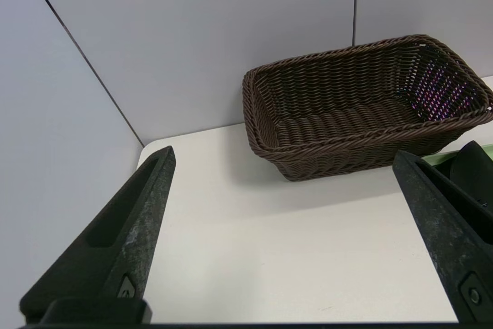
Prompt: Could you tell me the width of the dark basket, in cm?
Response: 19.1 cm

Prompt: At what distance from the camera does the pouch appear, in cm?
Response: 35.0 cm

Prompt: In three-dimensional space, how far apart are the pouch at (475, 169) and the dark basket at (366, 136), in cm?
Response: 14.2 cm

Prompt: What's the span of the dark basket along its longest direction, in cm?
Response: 29.9 cm

Prompt: Find the depth of the dark basket. (in cm)
Response: 33.8 cm

